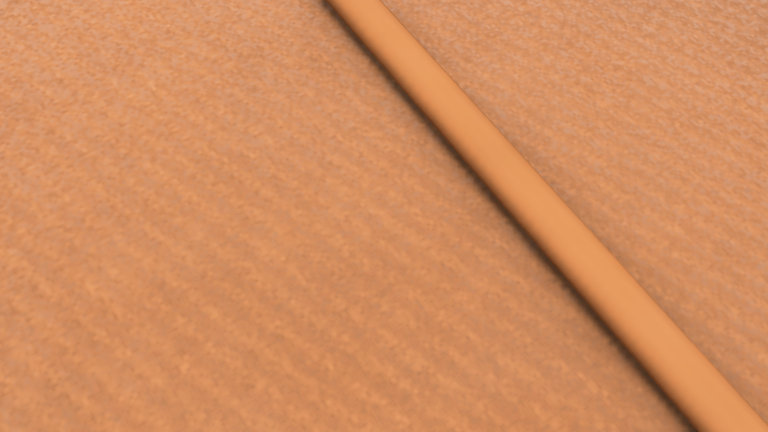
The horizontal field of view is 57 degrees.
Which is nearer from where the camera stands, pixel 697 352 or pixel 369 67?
pixel 697 352

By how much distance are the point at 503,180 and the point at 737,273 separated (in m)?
0.154

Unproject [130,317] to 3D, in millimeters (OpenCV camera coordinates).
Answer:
(-139, 56, 385)

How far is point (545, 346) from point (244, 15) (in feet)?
1.028

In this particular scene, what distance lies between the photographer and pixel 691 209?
1.474 ft

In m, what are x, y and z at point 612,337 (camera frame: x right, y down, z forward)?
(0.130, 0.069, 0.400)

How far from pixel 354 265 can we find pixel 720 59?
0.323 m

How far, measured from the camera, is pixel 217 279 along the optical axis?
40.1 cm

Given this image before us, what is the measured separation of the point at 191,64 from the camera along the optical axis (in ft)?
1.581

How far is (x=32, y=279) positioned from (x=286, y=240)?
14.3cm

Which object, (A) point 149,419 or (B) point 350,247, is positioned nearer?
(A) point 149,419

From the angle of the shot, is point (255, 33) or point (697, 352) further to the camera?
point (255, 33)

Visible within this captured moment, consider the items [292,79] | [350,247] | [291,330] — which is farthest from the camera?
[292,79]

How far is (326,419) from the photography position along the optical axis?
365 mm

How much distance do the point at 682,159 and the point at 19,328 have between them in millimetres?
419

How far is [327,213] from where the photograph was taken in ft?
1.406

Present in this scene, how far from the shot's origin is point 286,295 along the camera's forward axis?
0.399 m

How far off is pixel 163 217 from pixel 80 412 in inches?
4.69

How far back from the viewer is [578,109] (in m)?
0.486

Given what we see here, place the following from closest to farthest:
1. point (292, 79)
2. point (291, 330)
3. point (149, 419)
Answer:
point (149, 419)
point (291, 330)
point (292, 79)

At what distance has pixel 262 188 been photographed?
0.434m

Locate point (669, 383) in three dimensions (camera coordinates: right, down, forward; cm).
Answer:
(15.1, 8.8, 37.0)

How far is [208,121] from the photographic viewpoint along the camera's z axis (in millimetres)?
458
